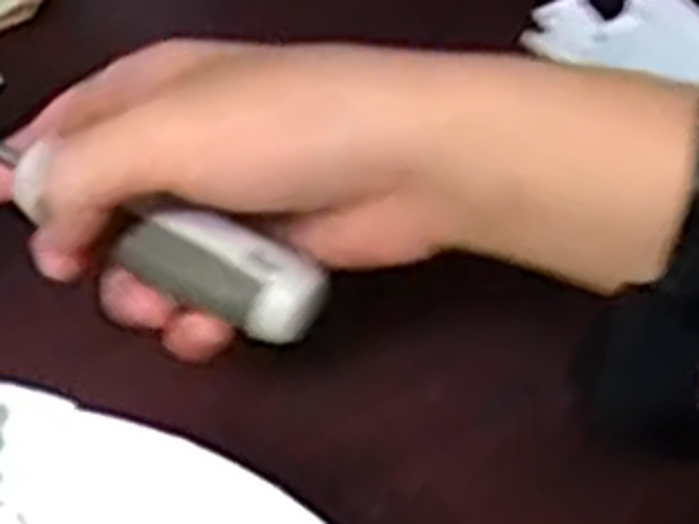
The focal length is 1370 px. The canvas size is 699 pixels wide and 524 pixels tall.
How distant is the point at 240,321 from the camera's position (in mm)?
362

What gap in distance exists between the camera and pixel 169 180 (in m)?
0.334

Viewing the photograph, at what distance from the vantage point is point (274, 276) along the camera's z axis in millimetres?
357

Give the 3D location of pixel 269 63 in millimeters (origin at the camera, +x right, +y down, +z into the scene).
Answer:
(-19, -47, 335)

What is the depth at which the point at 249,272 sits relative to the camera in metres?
0.358

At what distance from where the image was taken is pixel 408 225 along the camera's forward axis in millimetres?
342

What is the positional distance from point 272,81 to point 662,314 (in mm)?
107

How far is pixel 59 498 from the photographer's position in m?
0.339

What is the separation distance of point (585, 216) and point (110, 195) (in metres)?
0.114

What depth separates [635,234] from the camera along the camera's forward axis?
0.321 metres

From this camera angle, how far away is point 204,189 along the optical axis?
334mm

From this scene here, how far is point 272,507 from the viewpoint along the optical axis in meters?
0.326

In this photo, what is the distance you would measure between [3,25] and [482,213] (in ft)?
1.042

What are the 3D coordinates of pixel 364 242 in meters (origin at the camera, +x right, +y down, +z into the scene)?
(0.004, -0.005, 0.352)

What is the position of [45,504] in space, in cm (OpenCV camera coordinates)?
(-7.2, 5.8, 33.9)
